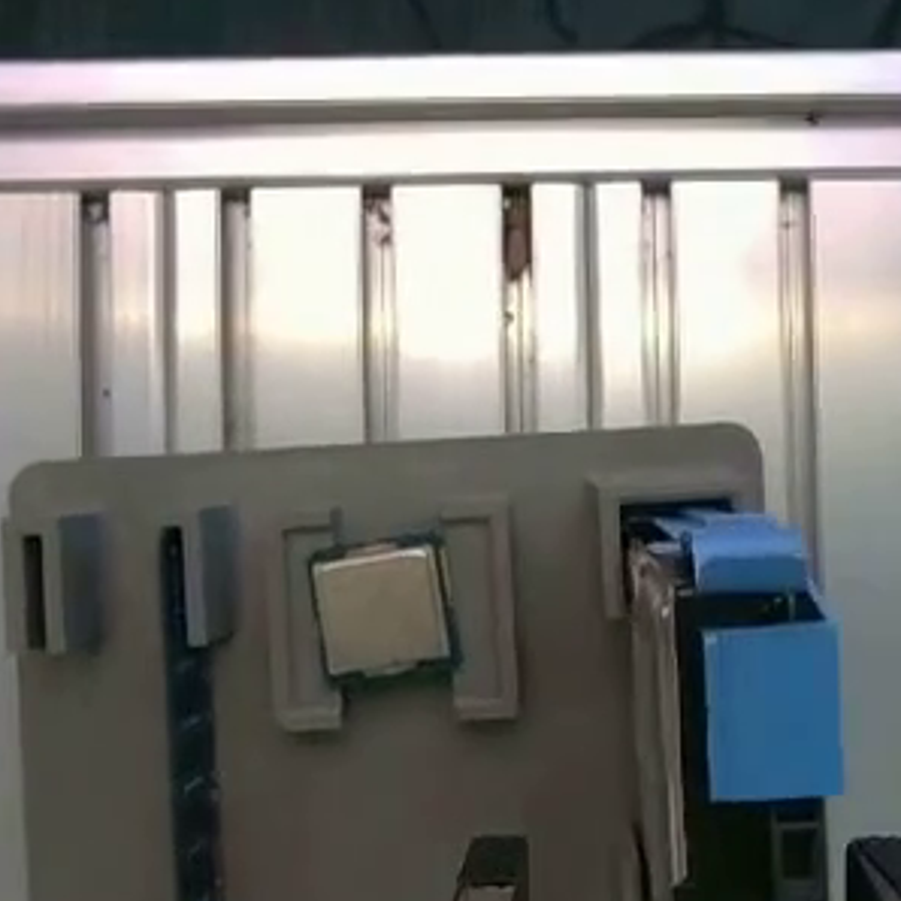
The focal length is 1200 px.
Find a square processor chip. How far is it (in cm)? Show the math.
Position in the image: (382, 612)
Opposite edges: (375, 546), (393, 675)
Span in pixels = √((393 - 375)² + (675 - 546)²) = 130 px
True span ≈ 3.4 cm
Distance = focal length × true span / span in pixels = 1200 × 3.4 / 130 = 31.4 cm
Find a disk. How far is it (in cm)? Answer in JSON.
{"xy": [748, 727], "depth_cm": 18.0}
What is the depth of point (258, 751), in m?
0.328
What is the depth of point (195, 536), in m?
0.307
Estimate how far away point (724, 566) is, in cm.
17.9
